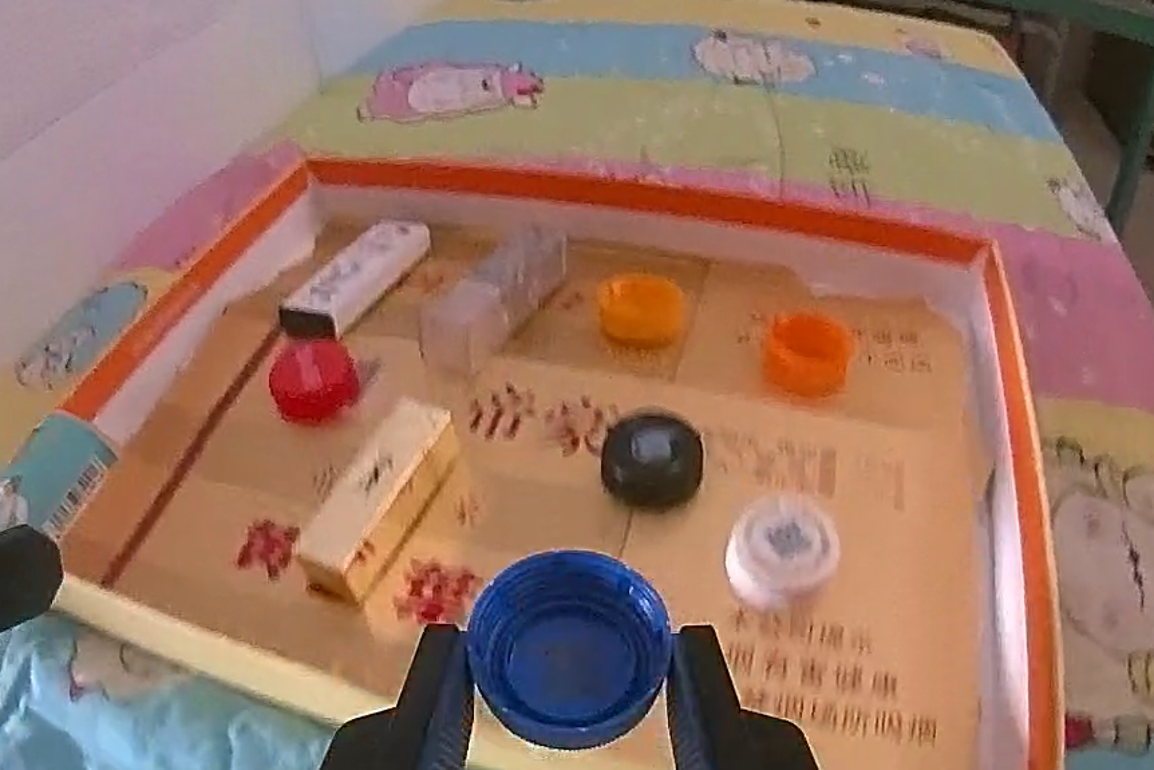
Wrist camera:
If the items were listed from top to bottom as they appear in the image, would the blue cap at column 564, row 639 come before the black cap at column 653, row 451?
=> no
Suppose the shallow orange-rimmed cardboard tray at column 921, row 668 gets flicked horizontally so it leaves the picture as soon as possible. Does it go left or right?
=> right
